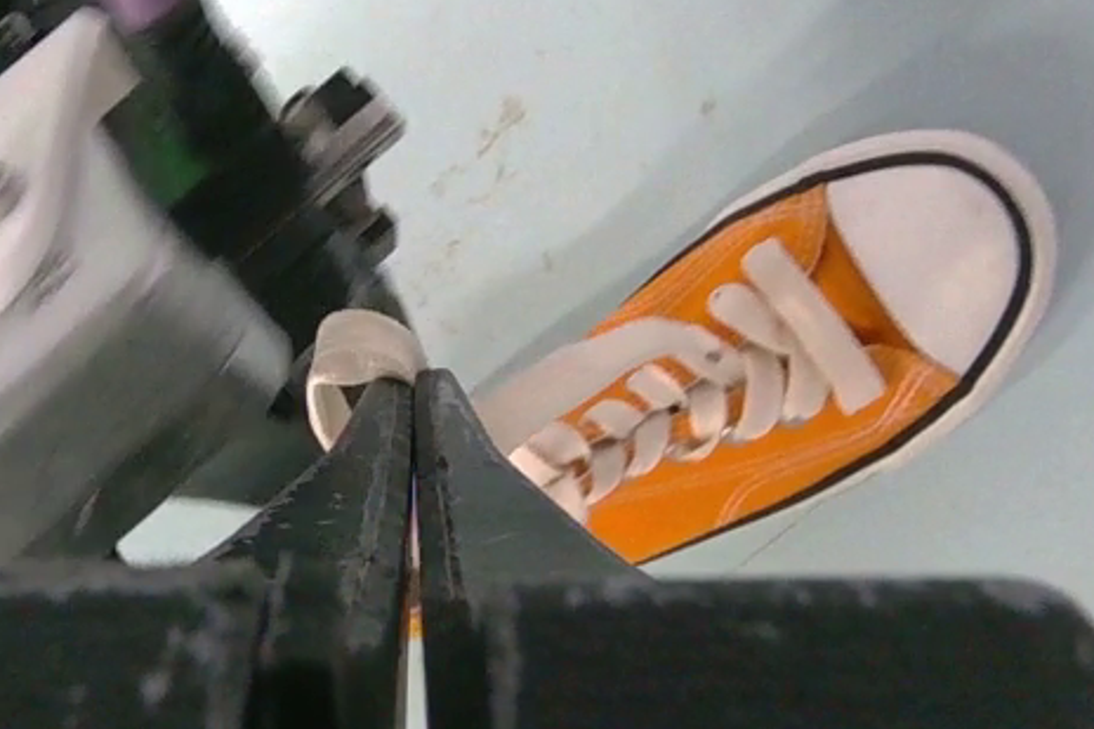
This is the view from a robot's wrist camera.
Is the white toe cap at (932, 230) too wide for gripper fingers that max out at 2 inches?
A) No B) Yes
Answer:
A
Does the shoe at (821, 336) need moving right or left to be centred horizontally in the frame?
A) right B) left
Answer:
B
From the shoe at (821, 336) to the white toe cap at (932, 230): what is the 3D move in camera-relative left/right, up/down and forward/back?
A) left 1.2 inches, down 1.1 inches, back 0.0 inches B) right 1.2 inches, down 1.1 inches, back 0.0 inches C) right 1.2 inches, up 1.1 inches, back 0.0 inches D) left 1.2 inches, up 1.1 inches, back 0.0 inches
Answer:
C
